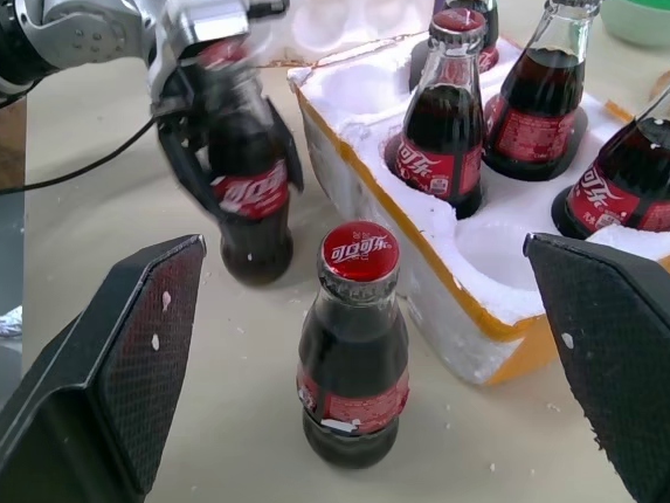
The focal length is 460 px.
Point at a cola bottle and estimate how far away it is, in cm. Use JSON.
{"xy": [353, 378], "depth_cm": 19.5}
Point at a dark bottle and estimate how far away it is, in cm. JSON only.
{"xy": [628, 185], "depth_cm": 23.8}
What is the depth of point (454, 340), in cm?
26.5
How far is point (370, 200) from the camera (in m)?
0.301
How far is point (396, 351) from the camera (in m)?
0.196
